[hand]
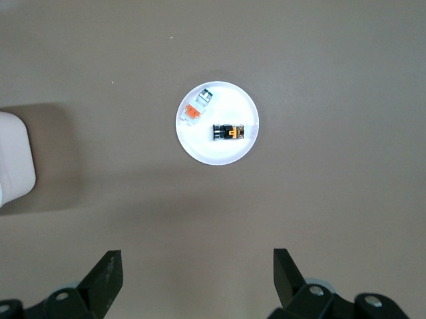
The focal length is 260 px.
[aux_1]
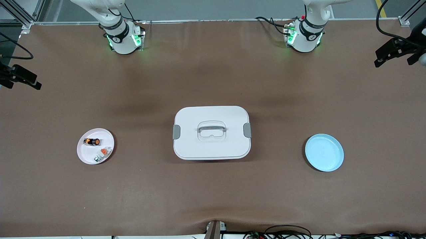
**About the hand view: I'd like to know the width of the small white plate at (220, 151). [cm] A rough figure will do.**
approximately 19 centimeters

